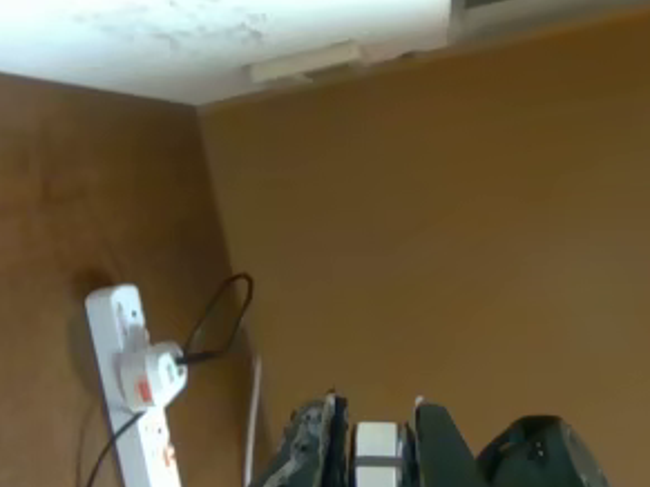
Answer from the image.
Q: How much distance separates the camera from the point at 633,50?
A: I'd say 89.6 cm.
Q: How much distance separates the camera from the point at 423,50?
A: I'd say 94.2 cm.
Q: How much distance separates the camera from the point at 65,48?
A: I'd say 55.3 cm.
